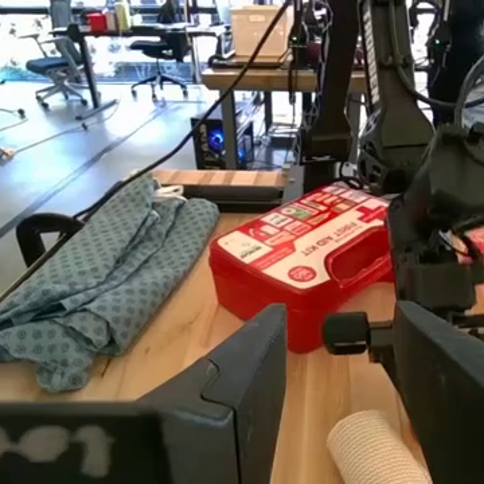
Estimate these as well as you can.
[request] Given the wrist camera frame, should the end effector be moved up or down to point directly at the knitted white gauze roll @ (371, 456)?
[reply] down
[request] How far should I advance the hand so its fingertips are level with the knitted white gauze roll @ (371, 456) (cm)?
[reply] roughly 16.5 cm
[request] What lateral correction lines the TCP up with the knitted white gauze roll @ (371, 456) (cm)?
[reply] right 4.2 cm
